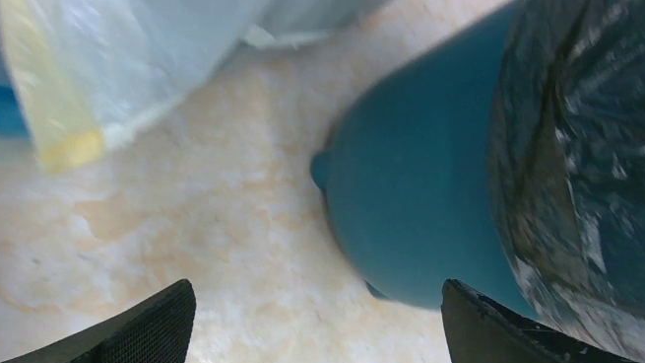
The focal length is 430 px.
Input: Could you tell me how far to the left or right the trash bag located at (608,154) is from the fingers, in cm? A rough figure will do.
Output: 11 centimeters right, roughly.
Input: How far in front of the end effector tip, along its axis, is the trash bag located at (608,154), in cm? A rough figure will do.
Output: Estimated 4 centimeters.
